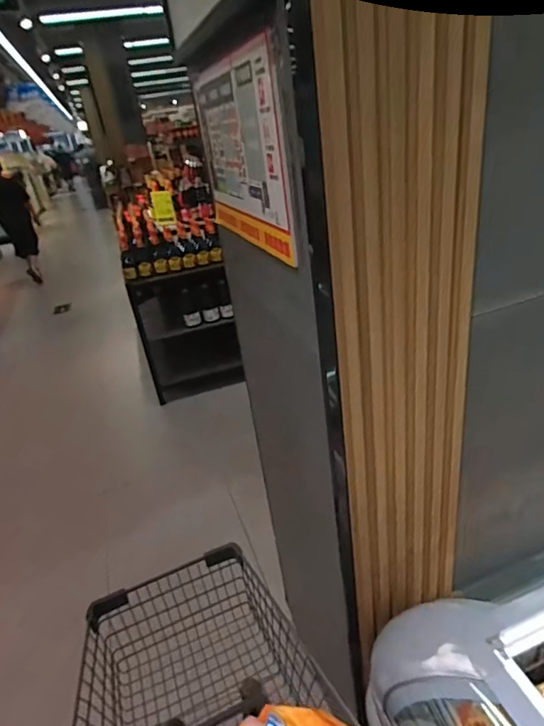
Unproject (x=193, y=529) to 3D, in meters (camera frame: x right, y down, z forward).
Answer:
(-0.414, 0.878, 2.441)

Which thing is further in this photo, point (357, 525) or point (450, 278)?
point (357, 525)

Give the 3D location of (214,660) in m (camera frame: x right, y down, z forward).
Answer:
(-0.142, 0.727, 1.133)

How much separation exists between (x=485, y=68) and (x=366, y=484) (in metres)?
0.562

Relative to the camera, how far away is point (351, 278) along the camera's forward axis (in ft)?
1.861

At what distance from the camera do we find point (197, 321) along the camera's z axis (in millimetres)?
2866

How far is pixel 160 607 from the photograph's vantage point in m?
1.097

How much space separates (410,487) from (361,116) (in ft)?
1.795

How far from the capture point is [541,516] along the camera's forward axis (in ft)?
2.990

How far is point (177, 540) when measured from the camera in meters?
2.401

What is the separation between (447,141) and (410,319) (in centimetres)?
21.6

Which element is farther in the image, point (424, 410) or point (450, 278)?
point (424, 410)

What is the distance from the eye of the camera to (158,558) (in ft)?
7.637

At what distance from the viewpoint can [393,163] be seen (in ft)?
1.731

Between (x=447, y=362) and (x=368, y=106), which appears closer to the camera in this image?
(x=368, y=106)

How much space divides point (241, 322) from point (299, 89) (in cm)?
68.3

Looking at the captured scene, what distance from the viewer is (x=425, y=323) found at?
630mm

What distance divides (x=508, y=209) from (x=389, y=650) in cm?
78.4

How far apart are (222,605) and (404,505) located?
25.74 inches

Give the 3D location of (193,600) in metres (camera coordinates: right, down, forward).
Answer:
(-0.191, 0.578, 1.127)

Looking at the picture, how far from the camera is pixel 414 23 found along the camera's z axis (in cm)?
47.6

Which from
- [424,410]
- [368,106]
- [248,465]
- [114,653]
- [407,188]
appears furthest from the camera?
[248,465]

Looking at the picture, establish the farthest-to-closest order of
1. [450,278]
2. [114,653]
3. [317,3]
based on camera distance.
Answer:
[114,653] → [450,278] → [317,3]
